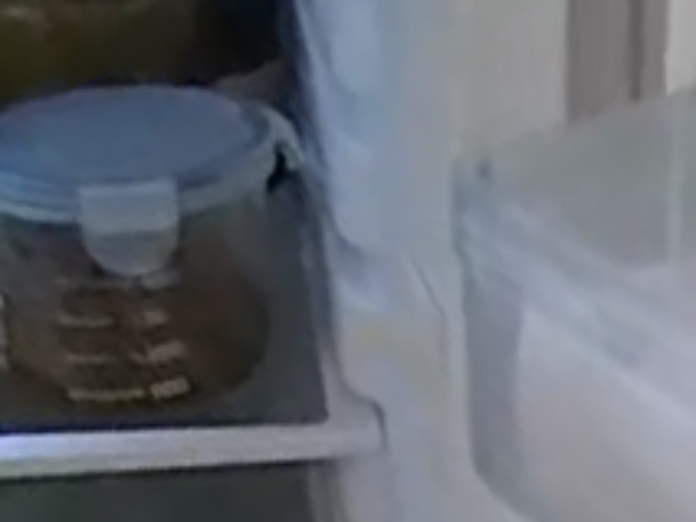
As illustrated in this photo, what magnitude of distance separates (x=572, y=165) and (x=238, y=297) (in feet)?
1.147

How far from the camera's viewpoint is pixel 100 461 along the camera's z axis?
621 millimetres

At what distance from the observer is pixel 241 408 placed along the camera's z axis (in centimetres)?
63.8

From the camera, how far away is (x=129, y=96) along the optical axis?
2.185 ft

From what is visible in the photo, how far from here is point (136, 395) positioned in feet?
2.037

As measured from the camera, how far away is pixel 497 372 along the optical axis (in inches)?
11.25

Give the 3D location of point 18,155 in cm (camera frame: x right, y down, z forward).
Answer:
(-10.8, -3.4, 65.0)

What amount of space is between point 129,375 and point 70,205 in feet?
0.190

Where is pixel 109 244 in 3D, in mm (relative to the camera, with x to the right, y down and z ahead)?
(-72, -5, 599)

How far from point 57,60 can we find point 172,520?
0.171 m

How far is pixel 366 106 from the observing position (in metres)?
0.589

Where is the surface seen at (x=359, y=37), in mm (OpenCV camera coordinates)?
(3, -66, 586)

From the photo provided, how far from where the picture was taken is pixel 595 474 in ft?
0.875

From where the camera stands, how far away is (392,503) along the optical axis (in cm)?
62.9

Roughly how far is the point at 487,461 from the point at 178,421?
33.9cm

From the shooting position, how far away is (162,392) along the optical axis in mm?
625

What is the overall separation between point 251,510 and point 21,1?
0.201 metres

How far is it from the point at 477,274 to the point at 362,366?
341 millimetres
